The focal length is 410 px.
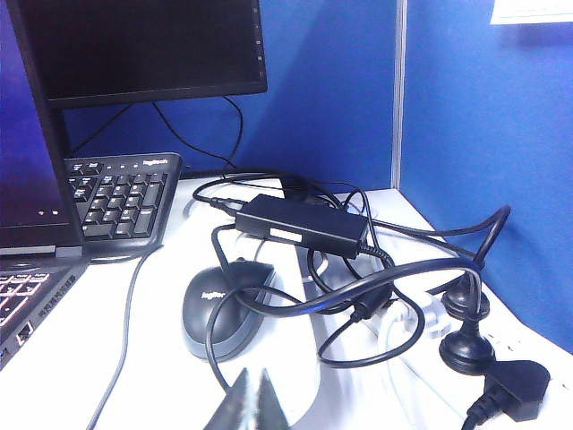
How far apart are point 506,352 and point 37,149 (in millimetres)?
407

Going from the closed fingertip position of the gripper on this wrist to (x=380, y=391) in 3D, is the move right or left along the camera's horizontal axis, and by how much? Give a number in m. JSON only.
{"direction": "right", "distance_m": 0.074}

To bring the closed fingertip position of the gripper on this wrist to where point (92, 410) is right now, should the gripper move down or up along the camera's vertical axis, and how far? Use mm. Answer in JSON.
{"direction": "down", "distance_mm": 78}

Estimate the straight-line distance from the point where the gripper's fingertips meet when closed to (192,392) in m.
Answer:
0.173

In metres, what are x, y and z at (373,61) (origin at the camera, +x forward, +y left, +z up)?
(0.624, -0.126, 0.233)

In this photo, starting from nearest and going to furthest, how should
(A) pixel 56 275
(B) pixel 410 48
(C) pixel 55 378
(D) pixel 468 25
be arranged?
1. (C) pixel 55 378
2. (A) pixel 56 275
3. (D) pixel 468 25
4. (B) pixel 410 48

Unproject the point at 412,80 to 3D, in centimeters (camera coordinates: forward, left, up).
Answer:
(59.1, -17.5, 19.3)

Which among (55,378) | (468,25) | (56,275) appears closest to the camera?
(55,378)

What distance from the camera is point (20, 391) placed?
253mm

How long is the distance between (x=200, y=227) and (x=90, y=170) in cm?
16.2

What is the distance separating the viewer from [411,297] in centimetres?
30.9

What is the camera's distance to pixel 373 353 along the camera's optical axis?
1.145ft

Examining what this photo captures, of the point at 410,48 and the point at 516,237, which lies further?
the point at 410,48

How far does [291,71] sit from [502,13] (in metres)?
0.344

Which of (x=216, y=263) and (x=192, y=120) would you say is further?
(x=192, y=120)

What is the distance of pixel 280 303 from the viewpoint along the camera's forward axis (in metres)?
0.293

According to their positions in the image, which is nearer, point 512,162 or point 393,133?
point 512,162

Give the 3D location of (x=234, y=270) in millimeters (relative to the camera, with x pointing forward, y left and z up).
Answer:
(302, 43, -42)

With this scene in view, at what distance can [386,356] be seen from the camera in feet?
0.754

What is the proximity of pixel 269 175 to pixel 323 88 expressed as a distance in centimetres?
16.0

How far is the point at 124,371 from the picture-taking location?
0.263 m

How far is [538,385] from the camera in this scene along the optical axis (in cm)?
24.6

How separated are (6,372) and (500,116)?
43.7 centimetres

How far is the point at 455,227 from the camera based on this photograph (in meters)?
0.497

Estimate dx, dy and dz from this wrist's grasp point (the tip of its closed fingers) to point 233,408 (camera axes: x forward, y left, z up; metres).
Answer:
(-0.014, 0.003, -0.002)

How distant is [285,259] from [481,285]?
0.580 ft

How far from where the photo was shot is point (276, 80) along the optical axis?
0.621 m
